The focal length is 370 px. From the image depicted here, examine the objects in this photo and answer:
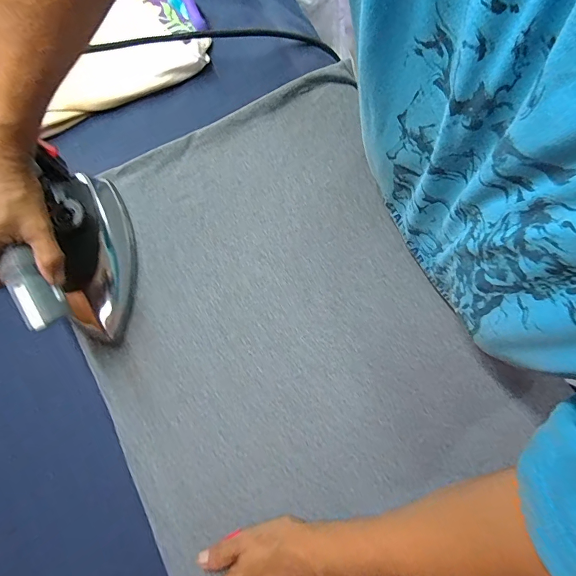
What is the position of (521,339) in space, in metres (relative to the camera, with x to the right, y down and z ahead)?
(0.150, 0.032, 0.236)

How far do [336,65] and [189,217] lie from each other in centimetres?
26.4

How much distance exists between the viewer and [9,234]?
0.288 metres

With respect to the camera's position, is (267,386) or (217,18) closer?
(267,386)

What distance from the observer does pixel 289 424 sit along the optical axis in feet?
1.241

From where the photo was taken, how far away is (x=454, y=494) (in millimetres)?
284

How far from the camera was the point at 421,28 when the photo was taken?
0.188 m

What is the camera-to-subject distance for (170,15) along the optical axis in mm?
468

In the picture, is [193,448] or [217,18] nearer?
[193,448]

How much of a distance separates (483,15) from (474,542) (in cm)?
31.0

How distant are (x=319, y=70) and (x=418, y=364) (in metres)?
0.368

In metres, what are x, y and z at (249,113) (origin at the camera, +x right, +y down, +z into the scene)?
(-0.048, -0.218, 0.447)

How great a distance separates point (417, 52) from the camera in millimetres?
201

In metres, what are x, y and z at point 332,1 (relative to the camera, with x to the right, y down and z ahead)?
(0.086, -0.559, 0.680)

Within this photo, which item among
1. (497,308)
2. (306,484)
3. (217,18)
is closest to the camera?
(497,308)

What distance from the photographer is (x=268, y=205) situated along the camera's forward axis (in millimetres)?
428

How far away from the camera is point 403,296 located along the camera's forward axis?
0.393 m

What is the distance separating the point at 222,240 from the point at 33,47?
0.759 feet

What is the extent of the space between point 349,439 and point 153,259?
0.284 meters

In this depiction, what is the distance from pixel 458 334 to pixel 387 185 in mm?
172

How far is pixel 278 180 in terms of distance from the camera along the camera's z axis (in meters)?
0.433

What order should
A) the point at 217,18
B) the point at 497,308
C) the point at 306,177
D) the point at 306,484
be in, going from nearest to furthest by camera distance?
the point at 497,308 < the point at 306,484 < the point at 306,177 < the point at 217,18

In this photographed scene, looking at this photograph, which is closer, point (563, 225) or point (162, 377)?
point (563, 225)
